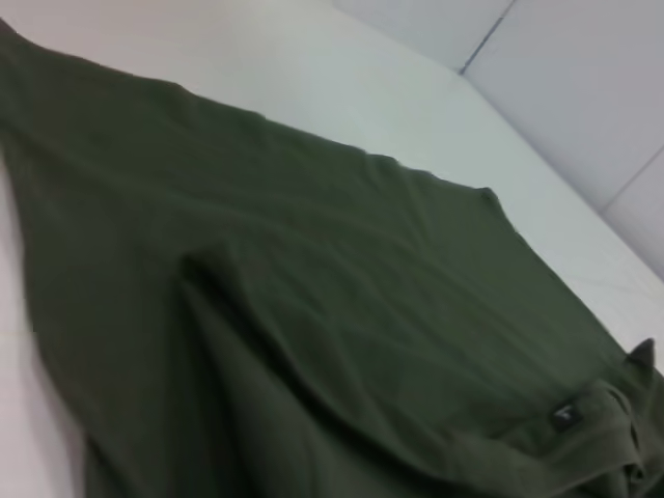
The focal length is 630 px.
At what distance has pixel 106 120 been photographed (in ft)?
1.26

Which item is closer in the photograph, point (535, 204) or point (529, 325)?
point (529, 325)

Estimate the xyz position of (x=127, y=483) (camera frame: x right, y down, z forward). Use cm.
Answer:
(-6.7, 7.8, 21.7)

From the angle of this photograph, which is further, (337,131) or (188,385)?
(337,131)

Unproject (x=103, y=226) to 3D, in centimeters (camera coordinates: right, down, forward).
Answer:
(-10.8, -1.3, 31.0)

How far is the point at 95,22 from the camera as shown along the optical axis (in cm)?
48.3

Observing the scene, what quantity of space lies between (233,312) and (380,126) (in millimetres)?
426

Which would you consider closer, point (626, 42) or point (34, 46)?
point (34, 46)

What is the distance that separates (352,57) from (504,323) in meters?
0.49

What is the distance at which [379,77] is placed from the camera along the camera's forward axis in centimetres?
84.7

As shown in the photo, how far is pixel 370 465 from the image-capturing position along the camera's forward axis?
28.9cm

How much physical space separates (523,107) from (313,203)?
78.2 centimetres

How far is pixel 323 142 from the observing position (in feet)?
1.82

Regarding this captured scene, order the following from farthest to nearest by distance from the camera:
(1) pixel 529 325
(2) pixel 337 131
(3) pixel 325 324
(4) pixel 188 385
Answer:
(2) pixel 337 131
(1) pixel 529 325
(3) pixel 325 324
(4) pixel 188 385

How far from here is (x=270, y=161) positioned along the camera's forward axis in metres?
0.47

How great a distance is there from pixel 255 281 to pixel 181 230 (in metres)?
0.05

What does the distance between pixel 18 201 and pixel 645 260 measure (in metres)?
0.89

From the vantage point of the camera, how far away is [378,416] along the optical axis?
318 mm

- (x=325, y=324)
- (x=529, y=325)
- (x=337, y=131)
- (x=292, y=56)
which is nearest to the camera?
(x=325, y=324)

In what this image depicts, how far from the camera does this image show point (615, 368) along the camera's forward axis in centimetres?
53.1

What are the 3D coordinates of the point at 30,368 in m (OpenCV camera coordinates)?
(-0.108, 0.042, 0.234)

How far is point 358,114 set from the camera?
2.213 ft

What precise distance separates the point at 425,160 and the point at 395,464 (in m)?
0.45
